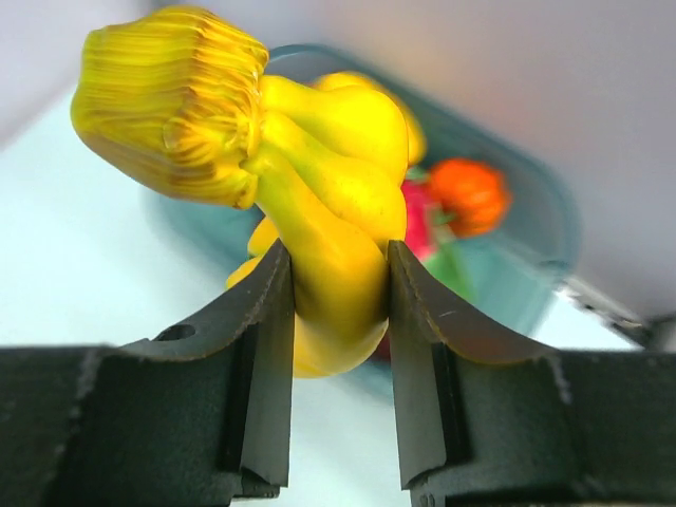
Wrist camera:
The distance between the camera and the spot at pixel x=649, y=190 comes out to 0.322 meters.
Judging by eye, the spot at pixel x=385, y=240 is 0.141 meters from the camera.
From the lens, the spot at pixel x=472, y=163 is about 0.405 meters away.
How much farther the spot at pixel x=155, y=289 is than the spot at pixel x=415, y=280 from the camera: 0.366 meters.
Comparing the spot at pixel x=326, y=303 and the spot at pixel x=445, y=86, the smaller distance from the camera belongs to the spot at pixel x=326, y=303.
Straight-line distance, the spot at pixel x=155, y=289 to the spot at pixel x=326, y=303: 0.403 meters.
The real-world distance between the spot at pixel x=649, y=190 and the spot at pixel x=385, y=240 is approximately 0.288 meters.
